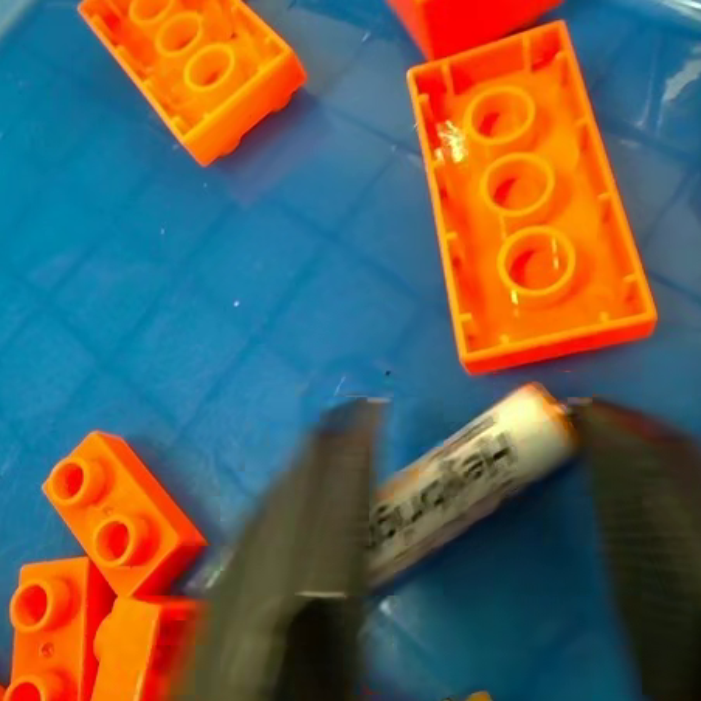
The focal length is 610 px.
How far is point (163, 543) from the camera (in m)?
0.117
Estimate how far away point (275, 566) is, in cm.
6.2
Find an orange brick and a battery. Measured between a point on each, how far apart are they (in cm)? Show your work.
Orange brick: at (134, 531), depth ≈ 11.5 cm
Battery: at (520, 441), depth ≈ 9.7 cm
Difference in the image plane ≈ 7.2 cm
Depth difference = 11.5 − 9.7 = 1.8 cm
Distance = √(difference in the image plane² + depth difference²) = √(7.2² + 1.8²) = 7.4 cm
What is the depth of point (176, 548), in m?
0.116
